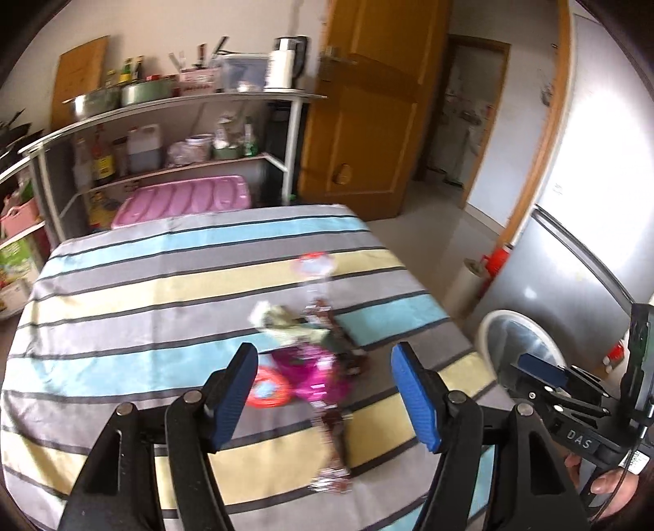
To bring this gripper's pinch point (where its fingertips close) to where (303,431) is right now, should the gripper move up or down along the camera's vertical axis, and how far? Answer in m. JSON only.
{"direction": "down", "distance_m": 0.083}

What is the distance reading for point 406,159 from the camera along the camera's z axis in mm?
1377

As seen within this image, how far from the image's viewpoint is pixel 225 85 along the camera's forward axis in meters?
0.743

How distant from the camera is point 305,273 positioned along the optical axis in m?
0.292

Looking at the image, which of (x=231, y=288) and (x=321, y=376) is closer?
(x=321, y=376)

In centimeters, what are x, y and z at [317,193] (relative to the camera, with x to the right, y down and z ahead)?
(-2.9, -45.0, 124.0)

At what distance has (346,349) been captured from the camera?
218mm

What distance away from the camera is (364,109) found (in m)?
1.023

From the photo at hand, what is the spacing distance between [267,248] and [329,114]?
96.1 cm

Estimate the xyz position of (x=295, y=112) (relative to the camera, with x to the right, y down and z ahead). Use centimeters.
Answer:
(-10.5, -64.1, 79.9)

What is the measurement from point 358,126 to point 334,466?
130.8 cm

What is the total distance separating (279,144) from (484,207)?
6.786 feet

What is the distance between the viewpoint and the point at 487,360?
0.293 m

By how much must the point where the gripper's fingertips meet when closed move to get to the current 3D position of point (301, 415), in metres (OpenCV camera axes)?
(-0.017, 0.073, 0.050)

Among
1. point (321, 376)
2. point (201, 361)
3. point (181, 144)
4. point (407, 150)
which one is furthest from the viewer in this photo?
point (407, 150)

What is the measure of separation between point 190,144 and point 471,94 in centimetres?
358.3

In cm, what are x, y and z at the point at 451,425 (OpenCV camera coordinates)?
(4.0, 4.6, 6.3)

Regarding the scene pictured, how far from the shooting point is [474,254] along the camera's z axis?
156.4 centimetres

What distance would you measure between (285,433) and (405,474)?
102mm

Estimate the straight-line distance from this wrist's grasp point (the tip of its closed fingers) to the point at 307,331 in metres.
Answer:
0.096

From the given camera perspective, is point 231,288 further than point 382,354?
Yes

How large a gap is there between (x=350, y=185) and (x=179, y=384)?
4.340 ft

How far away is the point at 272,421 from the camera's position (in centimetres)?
17.3

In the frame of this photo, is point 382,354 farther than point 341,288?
No

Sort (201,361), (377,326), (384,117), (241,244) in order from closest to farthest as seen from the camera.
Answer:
1. (201,361)
2. (377,326)
3. (241,244)
4. (384,117)

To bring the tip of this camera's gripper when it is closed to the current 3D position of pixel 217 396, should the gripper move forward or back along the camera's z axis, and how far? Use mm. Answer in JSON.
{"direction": "back", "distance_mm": 58}

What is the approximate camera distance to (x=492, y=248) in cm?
172.3
